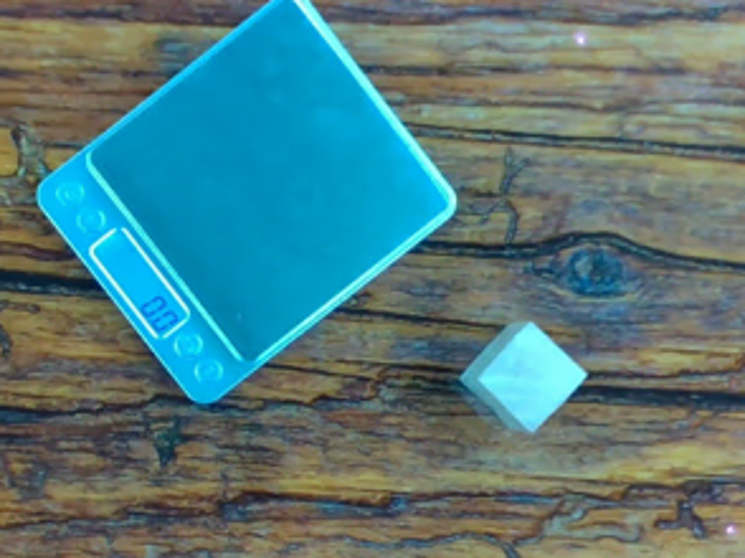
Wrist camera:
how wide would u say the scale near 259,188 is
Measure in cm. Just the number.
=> 12.5
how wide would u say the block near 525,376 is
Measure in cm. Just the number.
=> 3.4
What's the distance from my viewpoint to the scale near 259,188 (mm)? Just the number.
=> 428
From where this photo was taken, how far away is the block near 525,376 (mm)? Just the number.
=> 414
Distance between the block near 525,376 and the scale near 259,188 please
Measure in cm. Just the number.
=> 12.0
